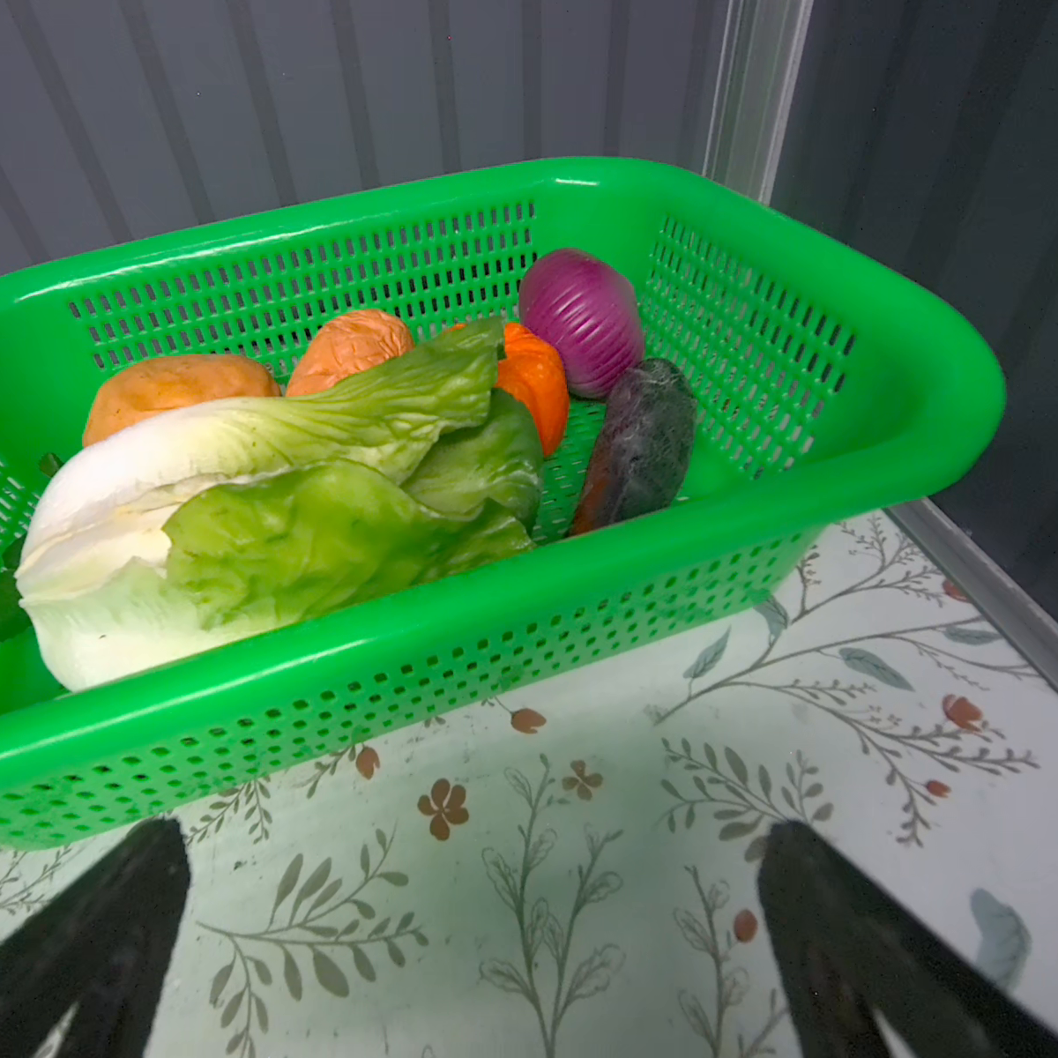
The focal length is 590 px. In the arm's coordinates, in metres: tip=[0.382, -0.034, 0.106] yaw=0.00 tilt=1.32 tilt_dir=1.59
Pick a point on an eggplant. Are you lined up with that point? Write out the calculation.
Eggplant: at (649, 448)
Going straight down, the gripper lands at: (492, 1002)
Offset right in the picture ~ 0.069 m
Offset up in the picture ~ 0.153 m
Picture right, in the arm's axes = (cos(yaw), sin(yaw)) = (cos(0.00), sin(0.00)) = (1.000, 0.000)
Picture up, in the arm's axes = (-sin(yaw), cos(yaw)) = (0.000, 1.000)
Move = offset right * picture right + offset up * picture up = 0.069 * (1.000, 0.000) + 0.153 * (0.000, 1.000) = (0.069, 0.153) m
Goal = tip + move = (0.382, -0.034) + (0.069, 0.153) = (0.451, 0.119) m
Length of the move = sqrt(0.069**2 + 0.153**2) = 0.168 m
Lined up (within 0.02 m)? 0.168 >= 0.02, so no
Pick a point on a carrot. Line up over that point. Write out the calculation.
Carrot: at (585, 503)
Going straight down, the gripper lands at: (492, 1002)
Offset right in the picture ~ 0.043 m
Offset up in the picture ~ 0.140 m
Picture right, in the arm's axes = (cos(yaw), sin(yaw)) = (cos(0.00), sin(0.00)) = (1.000, 0.000)
Picture up, in the arm's axes = (-sin(yaw), cos(yaw)) = (0.000, 1.000)
Move = offset right * picture right + offset up * picture up = 0.043 * (1.000, 0.000) + 0.140 * (0.000, 1.000) = (0.043, 0.140) m
Goal = tip + move = (0.382, -0.034) + (0.043, 0.140) = (0.425, 0.106) m
Length of the move = sqrt(0.043**2 + 0.140**2) = 0.146 m
Lined up already (within 0.02 m)? 0.146 >= 0.02, so no
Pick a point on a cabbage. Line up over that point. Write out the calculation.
Cabbage: at (246, 512)
Going straight down, the gripper lands at: (492, 1002)
Offset right in the picture ~ -0.050 m
Offset up in the picture ~ 0.067 m
Picture right, in the arm's axes = (cos(yaw), sin(yaw)) = (cos(0.00), sin(0.00)) = (1.000, 0.000)
Picture up, in the arm's axes = (-sin(yaw), cos(yaw)) = (0.000, 1.000)
Move = offset right * picture right + offset up * picture up = -0.050 * (1.000, 0.000) + 0.067 * (0.000, 1.000) = (-0.050, 0.067) m
Goal = tip + move = (0.382, -0.034) + (-0.050, 0.067) = (0.332, 0.033) m
Length of the move = sqrt((-0.050)**2 + 0.067**2) = 0.084 m
Lined up already (within 0.02 m)? 0.084 >= 0.02, so no
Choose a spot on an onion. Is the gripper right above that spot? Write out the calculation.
Onion: at (583, 320)
Going straight down, the gripper lands at: (492, 1002)
Offset right in the picture ~ 0.054 m
Offset up in the picture ~ 0.231 m
Picture right, in the arm's axes = (cos(yaw), sin(yaw)) = (cos(0.00), sin(0.00)) = (1.000, 0.000)
Picture up, in the arm's axes = (-sin(yaw), cos(yaw)) = (0.000, 1.000)
Move = offset right * picture right + offset up * picture up = 0.054 * (1.000, 0.000) + 0.231 * (0.000, 1.000) = (0.054, 0.231) m
Goal = tip + move = (0.382, -0.034) + (0.054, 0.231) = (0.436, 0.197) m
Length of the move = sqrt(0.054**2 + 0.231**2) = 0.237 m
Lined up (within 0.02 m)? 0.237 >= 0.02, so no
